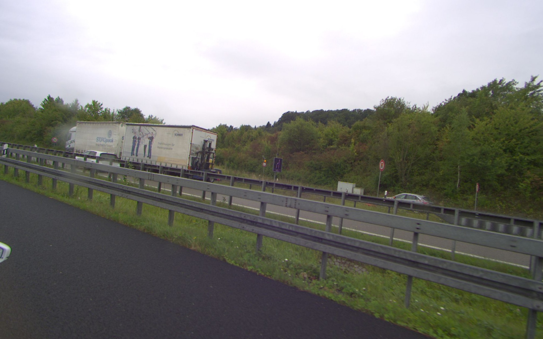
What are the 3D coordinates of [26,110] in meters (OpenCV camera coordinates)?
(-67.70, -17.74, 76.72)

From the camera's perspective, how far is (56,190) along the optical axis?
10303mm

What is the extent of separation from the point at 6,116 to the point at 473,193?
107 m

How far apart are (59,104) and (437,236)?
2880 inches

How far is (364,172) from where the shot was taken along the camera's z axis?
1649 inches

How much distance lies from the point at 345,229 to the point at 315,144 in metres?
49.9

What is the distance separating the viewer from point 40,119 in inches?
2308

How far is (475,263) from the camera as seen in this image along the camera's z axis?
19.8 ft

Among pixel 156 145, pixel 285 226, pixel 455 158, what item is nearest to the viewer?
pixel 285 226

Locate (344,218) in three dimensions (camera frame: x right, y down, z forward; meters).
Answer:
(1.13, 0.62, 4.37)

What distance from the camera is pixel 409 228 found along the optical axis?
390cm

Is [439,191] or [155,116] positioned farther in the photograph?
[155,116]

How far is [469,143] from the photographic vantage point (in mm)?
27811

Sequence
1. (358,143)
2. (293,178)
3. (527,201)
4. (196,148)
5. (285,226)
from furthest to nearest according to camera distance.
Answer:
(293,178)
(358,143)
(527,201)
(196,148)
(285,226)

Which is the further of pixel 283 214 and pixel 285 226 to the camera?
pixel 283 214

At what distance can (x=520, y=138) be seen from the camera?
28602 mm

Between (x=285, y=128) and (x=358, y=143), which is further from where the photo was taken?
(x=285, y=128)

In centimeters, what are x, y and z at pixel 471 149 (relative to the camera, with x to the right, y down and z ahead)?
(1959, -258, 2754)

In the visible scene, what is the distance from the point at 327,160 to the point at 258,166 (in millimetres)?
22009

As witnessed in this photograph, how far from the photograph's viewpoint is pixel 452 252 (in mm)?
6349

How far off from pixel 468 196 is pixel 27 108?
338 ft

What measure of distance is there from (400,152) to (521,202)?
558 inches

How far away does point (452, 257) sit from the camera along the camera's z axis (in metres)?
6.28
